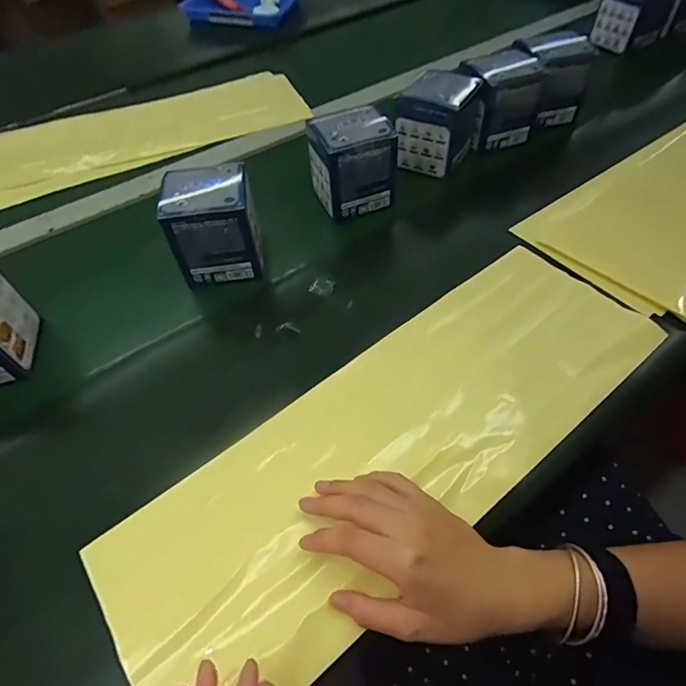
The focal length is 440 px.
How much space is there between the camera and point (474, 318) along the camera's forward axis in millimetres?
425

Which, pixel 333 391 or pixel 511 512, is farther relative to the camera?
pixel 511 512

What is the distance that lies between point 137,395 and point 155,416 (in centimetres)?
3.1

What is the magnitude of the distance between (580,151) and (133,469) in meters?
0.805

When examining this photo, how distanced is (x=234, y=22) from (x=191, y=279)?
675 mm

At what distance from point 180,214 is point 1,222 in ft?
1.121

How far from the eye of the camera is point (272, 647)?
28.3cm

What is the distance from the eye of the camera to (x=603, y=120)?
0.664 m

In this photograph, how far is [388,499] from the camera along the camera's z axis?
30.2 cm

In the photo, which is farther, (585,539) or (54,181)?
(54,181)

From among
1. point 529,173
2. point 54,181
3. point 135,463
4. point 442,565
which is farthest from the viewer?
point 529,173

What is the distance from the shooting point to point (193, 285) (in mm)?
474

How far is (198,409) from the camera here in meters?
0.518

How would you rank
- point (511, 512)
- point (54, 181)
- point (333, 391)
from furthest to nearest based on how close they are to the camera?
point (54, 181) > point (511, 512) > point (333, 391)

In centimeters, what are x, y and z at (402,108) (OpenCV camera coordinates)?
(7.1, -28.1, 52.9)

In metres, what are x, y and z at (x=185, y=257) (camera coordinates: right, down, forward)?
(-0.158, -0.086, 0.442)

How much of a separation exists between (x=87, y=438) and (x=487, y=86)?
0.615m

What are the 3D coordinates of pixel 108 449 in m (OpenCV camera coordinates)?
(-0.260, 0.119, 0.490)

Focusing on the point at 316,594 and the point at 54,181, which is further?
the point at 54,181

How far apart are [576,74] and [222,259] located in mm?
538

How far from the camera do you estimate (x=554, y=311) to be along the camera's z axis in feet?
1.391

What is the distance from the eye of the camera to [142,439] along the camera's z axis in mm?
504

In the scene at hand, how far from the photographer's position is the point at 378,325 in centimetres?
52.0
